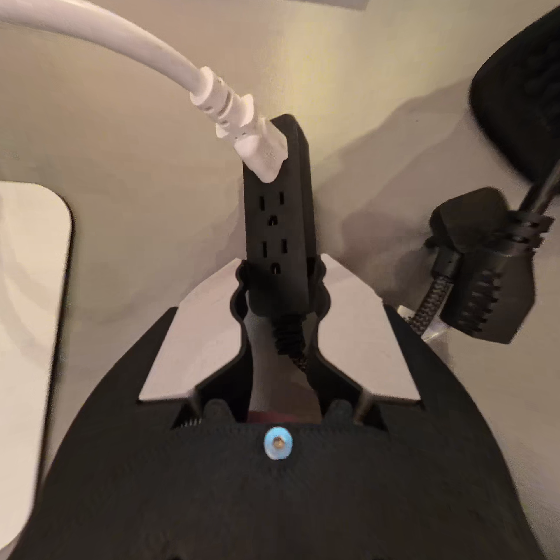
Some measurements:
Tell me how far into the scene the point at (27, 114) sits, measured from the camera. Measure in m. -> Depth: 0.166 m.
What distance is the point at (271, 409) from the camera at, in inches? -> 6.1 in from the camera.
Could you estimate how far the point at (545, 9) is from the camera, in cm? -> It's 19.4 cm away.
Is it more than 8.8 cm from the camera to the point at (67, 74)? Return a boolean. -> True
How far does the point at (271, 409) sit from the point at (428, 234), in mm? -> I'd say 166 mm.
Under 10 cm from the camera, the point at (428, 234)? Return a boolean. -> False
